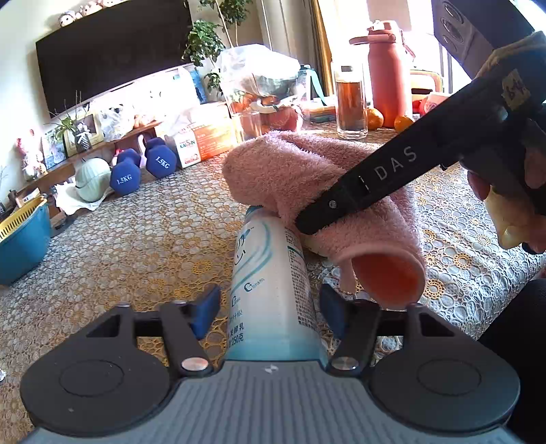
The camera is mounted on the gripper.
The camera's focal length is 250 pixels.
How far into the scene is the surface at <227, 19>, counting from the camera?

Around 134.3 centimetres.

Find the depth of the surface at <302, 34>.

Around 136.7 centimetres.

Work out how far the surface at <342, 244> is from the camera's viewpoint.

Around 14.5 centimetres.

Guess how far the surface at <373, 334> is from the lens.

Around 7.2 centimetres.

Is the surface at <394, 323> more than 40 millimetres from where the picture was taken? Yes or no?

Yes.

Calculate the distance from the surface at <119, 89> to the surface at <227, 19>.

Around 90.9 centimetres.

